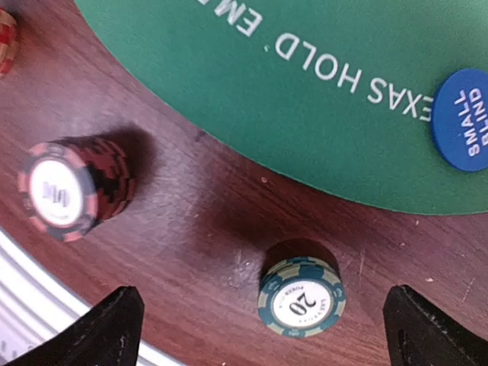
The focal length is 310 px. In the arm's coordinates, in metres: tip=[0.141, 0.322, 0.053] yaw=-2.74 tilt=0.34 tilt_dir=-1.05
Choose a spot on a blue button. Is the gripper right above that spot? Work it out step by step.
Blue button: pixel (471, 105)
Going straight down, the gripper lands at: (268, 256)
Offset right in the picture ≈ 0.096 m
Offset up in the picture ≈ 0.068 m
Picture right, in the arm's axes = (cos(yaw), sin(yaw)) = (cos(-2.74), sin(-2.74)) = (-0.920, -0.391)
Picture up, in the arm's axes = (-sin(yaw), cos(yaw)) = (0.391, -0.920)
Move = offset right × picture right + offset up × picture up = 0.096 × (-0.920, -0.391) + 0.068 × (0.391, -0.920) = (-0.062, -0.100) m
New position = tip + move = (0.141, 0.322) + (-0.062, -0.100) = (0.079, 0.222) m
Length of the move = √((-0.062)² + (-0.100)²) = 0.118 m
Lined up (within 0.02 m)? 0.118 ≥ 0.02, so no
